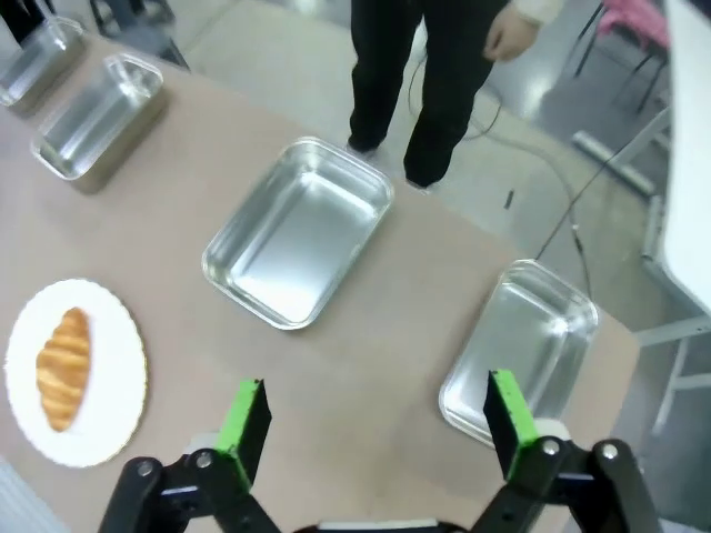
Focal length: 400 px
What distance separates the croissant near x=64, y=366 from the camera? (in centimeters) Approximately 34.9cm.
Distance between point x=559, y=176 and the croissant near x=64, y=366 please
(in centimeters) Approximately 168.5cm.
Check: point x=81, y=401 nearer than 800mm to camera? Yes.
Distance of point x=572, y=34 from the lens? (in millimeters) Approximately 1754mm.
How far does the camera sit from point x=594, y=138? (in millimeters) Approximately 1542mm.
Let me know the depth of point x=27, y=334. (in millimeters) Approximately 381mm.
